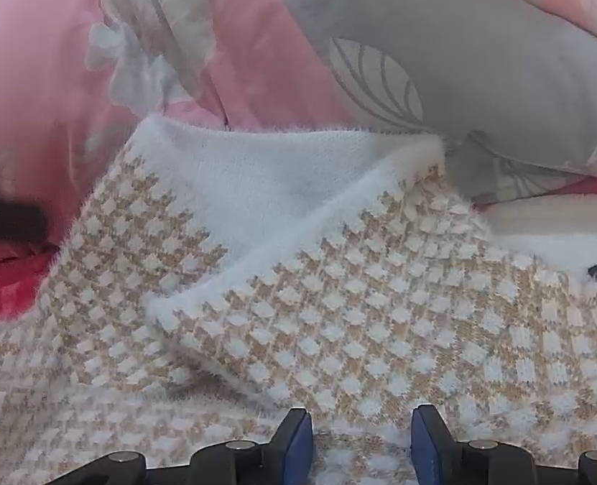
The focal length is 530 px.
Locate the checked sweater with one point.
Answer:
[442, 306]

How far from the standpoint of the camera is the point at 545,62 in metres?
0.207

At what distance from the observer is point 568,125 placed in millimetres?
215

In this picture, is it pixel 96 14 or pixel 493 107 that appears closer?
pixel 493 107

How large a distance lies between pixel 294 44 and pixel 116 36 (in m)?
0.115

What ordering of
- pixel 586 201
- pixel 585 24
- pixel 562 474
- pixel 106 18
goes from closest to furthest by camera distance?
pixel 562 474, pixel 585 24, pixel 586 201, pixel 106 18

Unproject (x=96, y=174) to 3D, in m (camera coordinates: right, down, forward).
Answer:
(-0.116, -0.040, 0.295)

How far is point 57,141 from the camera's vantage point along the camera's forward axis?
0.290m

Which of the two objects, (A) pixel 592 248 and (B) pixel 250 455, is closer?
(B) pixel 250 455

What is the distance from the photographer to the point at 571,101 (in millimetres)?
209

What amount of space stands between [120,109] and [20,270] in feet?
0.497

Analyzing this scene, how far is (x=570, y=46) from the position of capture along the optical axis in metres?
0.203

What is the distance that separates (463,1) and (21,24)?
0.863 feet

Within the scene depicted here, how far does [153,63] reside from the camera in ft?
0.925

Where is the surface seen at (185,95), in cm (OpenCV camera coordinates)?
(-6.1, -7.9, 28.1)

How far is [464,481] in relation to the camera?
0.086 m

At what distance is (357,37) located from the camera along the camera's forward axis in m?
0.231
